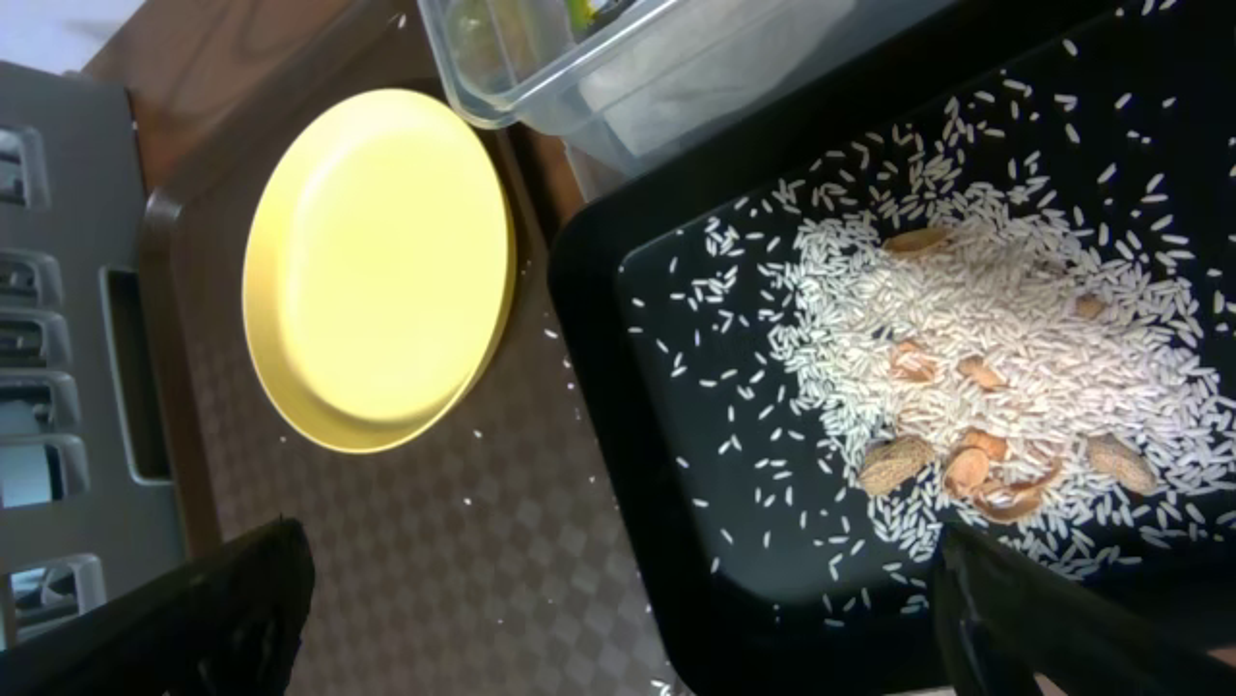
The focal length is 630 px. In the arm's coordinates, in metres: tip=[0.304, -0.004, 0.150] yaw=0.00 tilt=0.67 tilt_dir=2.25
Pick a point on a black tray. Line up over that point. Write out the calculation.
Black tray: at (754, 644)
Spot straight below the gripper: (801, 469)
Error right in the picture ≈ -0.018 m
Error up in the picture ≈ -0.067 m
Picture right, in the arm's axes = (cos(yaw), sin(yaw)) = (cos(0.00), sin(0.00)) = (1.000, 0.000)
Picture up, in the arm's axes = (-sin(yaw), cos(yaw)) = (0.000, 1.000)
Move = error right · picture right + error up · picture up = -0.018 · (1.000, 0.000) + (-0.067) · (0.000, 1.000) = (-0.018, -0.067) m
Goal = tip + move = (0.304, -0.004) + (-0.018, -0.067) = (0.286, -0.071) m
Distance to move = √((-0.018)² + (-0.067)²) = 0.069 m
Lined up to begin with (within 0.02 m)? 0.069 ≥ 0.02, so no
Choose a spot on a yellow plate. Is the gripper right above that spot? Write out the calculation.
Yellow plate: at (379, 258)
Spot straight below the gripper: (801, 469)
Error right in the picture ≈ -0.214 m
Error up in the picture ≈ 0.098 m
Picture right, in the arm's axes = (cos(yaw), sin(yaw)) = (cos(0.00), sin(0.00)) = (1.000, 0.000)
Picture up, in the arm's axes = (-sin(yaw), cos(yaw)) = (0.000, 1.000)
Move = error right · picture right + error up · picture up = -0.214 · (1.000, 0.000) + 0.098 · (0.000, 1.000) = (-0.214, 0.098) m
Goal = tip + move = (0.304, -0.004) + (-0.214, 0.098) = (0.090, 0.094) m
Distance to move = √((-0.214)² + 0.098²) = 0.235 m
Lined up (within 0.02 m)? 0.235 ≥ 0.02, so no
